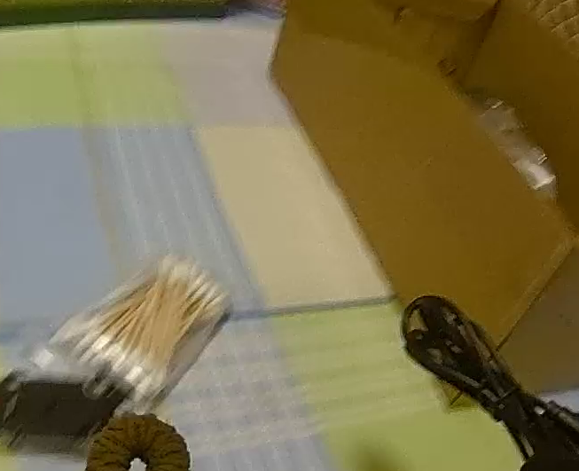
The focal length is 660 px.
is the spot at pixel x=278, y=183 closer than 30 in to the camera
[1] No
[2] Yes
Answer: 2
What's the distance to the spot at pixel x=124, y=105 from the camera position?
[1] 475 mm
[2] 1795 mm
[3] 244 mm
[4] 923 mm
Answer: 1
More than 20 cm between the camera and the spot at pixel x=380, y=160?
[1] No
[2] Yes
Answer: 2
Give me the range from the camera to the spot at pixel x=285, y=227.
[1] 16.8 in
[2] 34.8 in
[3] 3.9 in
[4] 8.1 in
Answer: 1
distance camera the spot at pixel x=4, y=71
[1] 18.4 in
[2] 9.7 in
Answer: 1
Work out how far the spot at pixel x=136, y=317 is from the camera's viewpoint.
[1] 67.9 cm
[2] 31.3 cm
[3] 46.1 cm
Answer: 2
